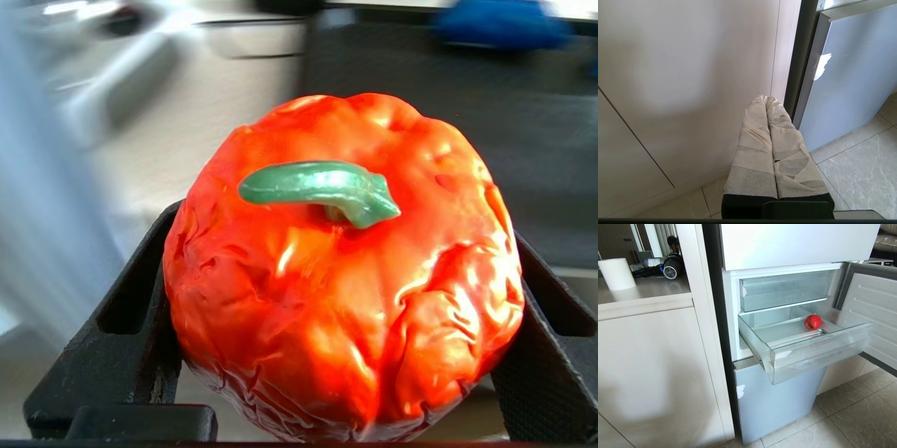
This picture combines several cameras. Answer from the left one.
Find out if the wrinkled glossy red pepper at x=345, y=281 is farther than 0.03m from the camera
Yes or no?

Yes.

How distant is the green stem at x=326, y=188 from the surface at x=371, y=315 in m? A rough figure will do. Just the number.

0.02

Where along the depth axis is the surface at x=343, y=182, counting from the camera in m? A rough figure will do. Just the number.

0.07

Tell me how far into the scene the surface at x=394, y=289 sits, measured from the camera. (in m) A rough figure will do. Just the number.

0.07

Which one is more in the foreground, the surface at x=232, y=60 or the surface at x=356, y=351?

surface at x=356, y=351

